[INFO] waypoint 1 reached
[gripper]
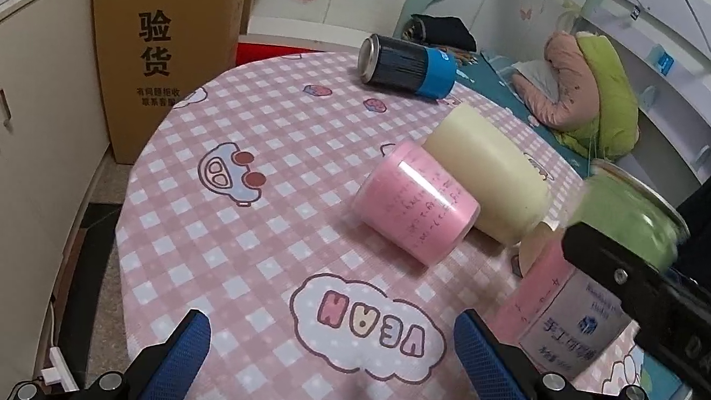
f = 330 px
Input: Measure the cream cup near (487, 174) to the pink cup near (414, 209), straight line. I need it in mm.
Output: 73 mm
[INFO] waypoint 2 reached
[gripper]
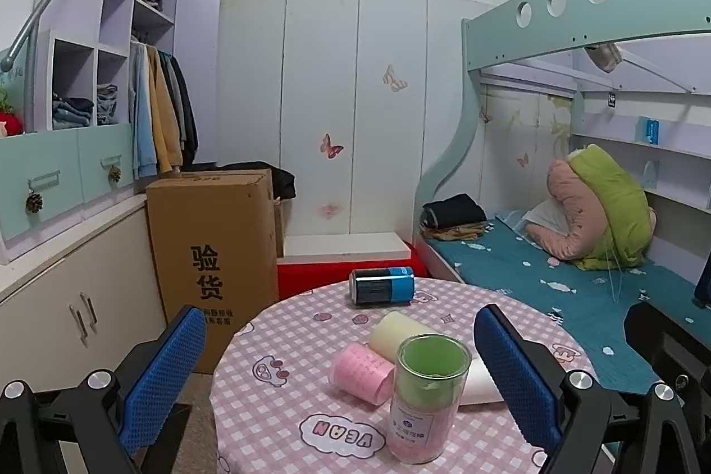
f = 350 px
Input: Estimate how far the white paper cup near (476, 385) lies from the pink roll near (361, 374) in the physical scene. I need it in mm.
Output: 135 mm
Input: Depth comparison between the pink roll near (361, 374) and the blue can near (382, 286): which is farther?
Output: the blue can
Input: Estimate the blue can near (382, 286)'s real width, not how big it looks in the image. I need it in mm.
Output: 72 mm
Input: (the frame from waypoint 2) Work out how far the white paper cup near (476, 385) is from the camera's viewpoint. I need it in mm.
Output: 336 mm
